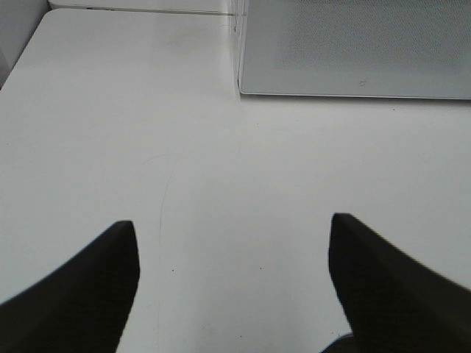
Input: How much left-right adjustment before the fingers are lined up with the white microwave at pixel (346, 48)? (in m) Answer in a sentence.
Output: The left/right displacement of the white microwave relative to the tool tip is 0.142 meters right.
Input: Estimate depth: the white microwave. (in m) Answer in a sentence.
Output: From the look of it, the white microwave is 0.446 meters from the camera.
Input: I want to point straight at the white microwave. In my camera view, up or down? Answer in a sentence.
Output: In image space, the end effector points at the white microwave after moving up.
